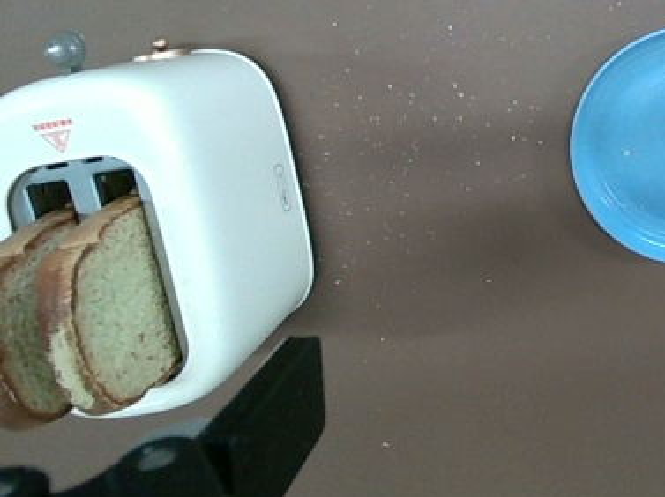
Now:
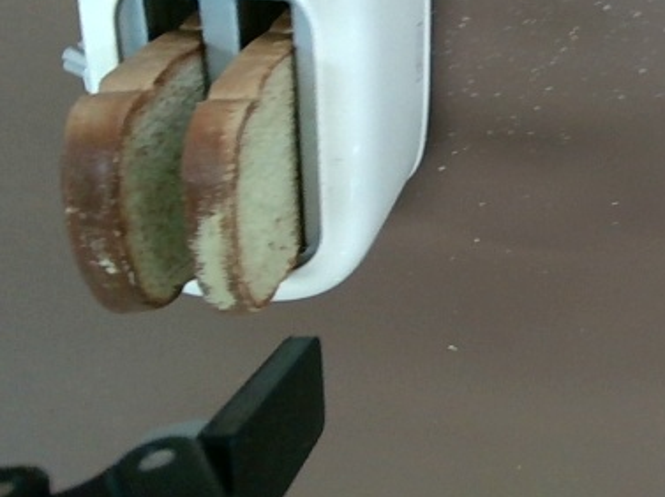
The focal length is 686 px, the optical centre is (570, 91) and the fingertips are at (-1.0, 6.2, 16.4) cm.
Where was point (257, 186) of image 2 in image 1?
[107, 308]
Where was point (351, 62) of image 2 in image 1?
[184, 202]
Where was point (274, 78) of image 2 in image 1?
[118, 226]
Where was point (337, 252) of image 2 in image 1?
[207, 358]
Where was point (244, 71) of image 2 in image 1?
[89, 225]
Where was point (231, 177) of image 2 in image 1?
[70, 300]
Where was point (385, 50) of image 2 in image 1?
[221, 189]
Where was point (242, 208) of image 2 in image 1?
[88, 324]
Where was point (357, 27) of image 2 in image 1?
[184, 175]
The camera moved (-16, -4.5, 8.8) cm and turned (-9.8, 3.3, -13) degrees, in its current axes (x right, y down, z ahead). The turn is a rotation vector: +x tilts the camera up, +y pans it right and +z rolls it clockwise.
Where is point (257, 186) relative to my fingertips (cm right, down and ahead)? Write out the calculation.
Match in image 1: (107, 308)
Lens distortion: small
With the camera's turn undone = (107, 308) rotated by (9.8, -3.3, 13) degrees = (36, 78)
Disparity in x = 36 - 257 = -221 px
Pixels from centre = 36 - 570 = -534 px
Depth = (focal length * move right - pixels from centre * move ahead) / disparity = (686 * (-16) - (-534) * 8.8) / (-221) = (-10976 - (-4699.2)) / (-221) = -6276.8 / (-221) = 28.4 cm
Right of the camera = (x - centre x) * depth / focal length = (257 - 570) * 28.4 / 686 = -13.0 cm
Down from the camera = (y - centre y) * depth / focal length = (186 - 91) * 28.4 / 686 = 3.9 cm
Offset = (right, down, depth) - fingertips = (-13.0, 3.9, 28.4) - (-1.0, 6.2, 16.4) = (-12.0, -2.3, 12.0) cm
Between the fingers? no
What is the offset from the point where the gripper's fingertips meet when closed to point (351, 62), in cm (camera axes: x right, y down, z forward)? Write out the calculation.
Match in image 1: (184, 202)
Lens distortion: small
With the camera's turn undone = (184, 202) rotated by (9.8, -3.3, 13) degrees = (129, -10)
Disparity in x = 129 - 351 = -222 px
Pixels from centre = 129 - 570 = -441 px
Depth = (focal length * move right - pixels from centre * move ahead) / disparity = (686 * (-16) - (-441) * 8.8) / (-222) = (-10976 - (-3880.8)) / (-222) = -7095.2 / (-222) = 32.0 cm
Right of the camera = (x - centre x) * depth / focal length = (351 - 570) * 32.0 / 686 = -10.2 cm
Down from the camera = (y - centre y) * depth / focal length = (62 - 91) * 32.0 / 686 = -1.4 cm
Offset = (right, down, depth) - fingertips = (-10.2, -1.4, 32.0) - (-1.0, 6.2, 16.4) = (-9.2, -7.6, 15.6) cm
Between the fingers? no
